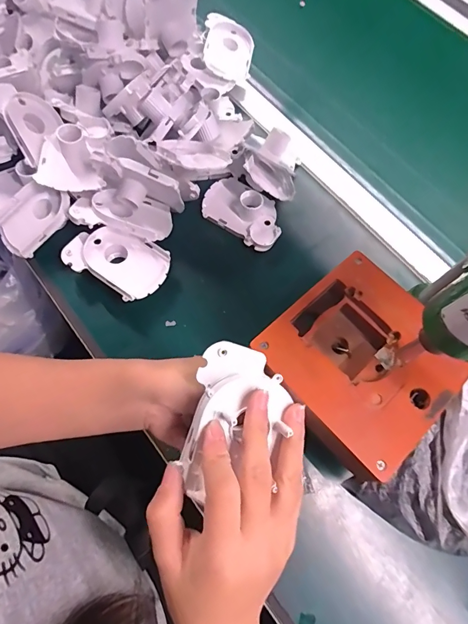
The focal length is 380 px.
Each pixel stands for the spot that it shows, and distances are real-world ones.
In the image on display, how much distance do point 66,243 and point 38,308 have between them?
14.6cm

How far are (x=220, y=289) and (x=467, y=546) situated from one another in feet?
1.057

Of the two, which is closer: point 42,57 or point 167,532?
point 167,532

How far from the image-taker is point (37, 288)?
492 millimetres

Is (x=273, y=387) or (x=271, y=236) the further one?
(x=271, y=236)

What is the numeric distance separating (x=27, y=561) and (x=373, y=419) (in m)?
0.265

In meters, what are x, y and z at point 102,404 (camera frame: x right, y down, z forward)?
(-0.097, 0.069, 0.281)

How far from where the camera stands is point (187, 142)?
0.438m

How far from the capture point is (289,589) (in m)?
0.325

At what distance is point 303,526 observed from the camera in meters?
0.349

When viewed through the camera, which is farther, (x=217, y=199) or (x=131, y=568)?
(x=217, y=199)

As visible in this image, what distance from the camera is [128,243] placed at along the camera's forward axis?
1.328 ft

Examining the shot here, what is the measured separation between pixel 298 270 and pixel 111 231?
21.2 cm

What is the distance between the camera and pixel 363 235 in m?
0.477

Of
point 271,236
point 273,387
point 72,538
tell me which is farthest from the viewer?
point 271,236

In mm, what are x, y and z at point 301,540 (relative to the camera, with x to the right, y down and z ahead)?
(61, 206, 344)

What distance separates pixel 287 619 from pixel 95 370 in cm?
25.8

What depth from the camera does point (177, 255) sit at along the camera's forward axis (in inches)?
16.33

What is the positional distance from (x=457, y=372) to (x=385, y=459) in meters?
0.103

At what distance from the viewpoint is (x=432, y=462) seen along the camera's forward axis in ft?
1.096

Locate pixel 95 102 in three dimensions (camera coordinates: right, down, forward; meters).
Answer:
(-0.162, -0.245, 0.446)

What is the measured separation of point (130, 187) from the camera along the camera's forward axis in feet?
1.328

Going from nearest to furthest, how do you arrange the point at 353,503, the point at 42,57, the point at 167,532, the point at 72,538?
the point at 167,532
the point at 72,538
the point at 353,503
the point at 42,57
